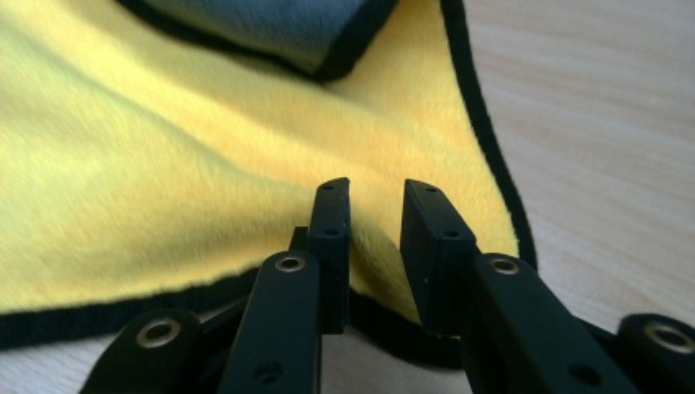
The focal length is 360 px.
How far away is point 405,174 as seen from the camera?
0.135 m

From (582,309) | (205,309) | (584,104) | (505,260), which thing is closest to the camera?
(505,260)

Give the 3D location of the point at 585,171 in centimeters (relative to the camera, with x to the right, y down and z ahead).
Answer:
(9.9, -1.0, 14.6)

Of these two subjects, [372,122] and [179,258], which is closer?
[179,258]

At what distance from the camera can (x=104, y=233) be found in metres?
0.094

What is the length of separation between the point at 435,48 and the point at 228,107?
0.324 ft

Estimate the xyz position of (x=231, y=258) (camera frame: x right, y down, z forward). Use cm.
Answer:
(-3.3, 1.8, 10.1)

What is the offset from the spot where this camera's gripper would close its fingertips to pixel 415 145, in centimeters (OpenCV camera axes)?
(1.8, -2.7, 2.9)

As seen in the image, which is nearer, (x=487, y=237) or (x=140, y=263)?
(x=140, y=263)

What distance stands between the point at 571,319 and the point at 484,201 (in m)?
0.084

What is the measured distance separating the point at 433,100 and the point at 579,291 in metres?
0.092

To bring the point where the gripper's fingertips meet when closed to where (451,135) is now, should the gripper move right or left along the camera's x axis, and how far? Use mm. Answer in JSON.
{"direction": "right", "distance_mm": 35}

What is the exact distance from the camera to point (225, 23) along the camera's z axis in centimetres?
12.8

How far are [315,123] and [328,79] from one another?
0.022m

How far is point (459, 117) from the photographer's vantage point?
0.153 m

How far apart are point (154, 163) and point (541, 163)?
0.469 feet

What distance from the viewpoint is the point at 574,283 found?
12.3 centimetres

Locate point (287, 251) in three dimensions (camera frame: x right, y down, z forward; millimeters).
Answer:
(-12, 11, 74)

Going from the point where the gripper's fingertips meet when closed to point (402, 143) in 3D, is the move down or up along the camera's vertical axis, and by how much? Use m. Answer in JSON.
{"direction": "up", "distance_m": 0.027}

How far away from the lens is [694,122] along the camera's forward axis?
165 millimetres

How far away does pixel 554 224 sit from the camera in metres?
0.133

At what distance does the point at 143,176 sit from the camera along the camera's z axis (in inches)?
3.97

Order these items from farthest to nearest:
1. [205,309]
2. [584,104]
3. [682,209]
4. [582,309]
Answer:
[584,104] → [682,209] → [582,309] → [205,309]

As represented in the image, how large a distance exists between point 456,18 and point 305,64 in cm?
9.0

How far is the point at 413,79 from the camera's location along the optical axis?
15.9 cm

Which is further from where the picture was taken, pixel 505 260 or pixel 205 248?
pixel 205 248

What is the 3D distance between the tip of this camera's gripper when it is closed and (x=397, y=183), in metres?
0.023
